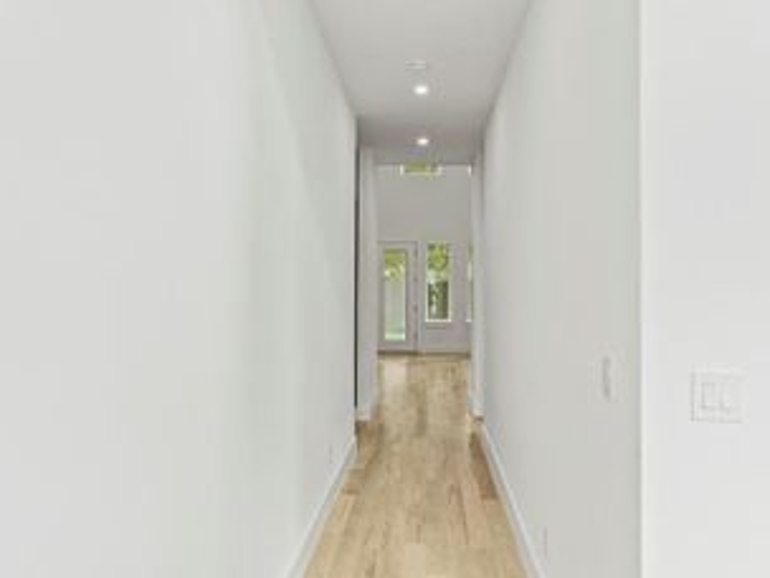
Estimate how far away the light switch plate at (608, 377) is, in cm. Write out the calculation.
Opposite edges: (607, 355), (608, 400)
True span ≈ 11.8 cm
Span in the image = √((608 - 607)² + (400 - 355)²) = 45 px
Focal length ≈ 670 px
Depth = focal length × true span / span in the image = 670 × 11.8 / 45 = 175.7 cm
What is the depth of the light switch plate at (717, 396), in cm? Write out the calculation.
Opposite edges: (690, 396), (744, 396)
True span ≈ 12.2 cm
Span in the image = 744 - 690 = 54 px
Depth = focal length × true span / span in the image = 670 × 12.2 / 54 = 151.4 cm
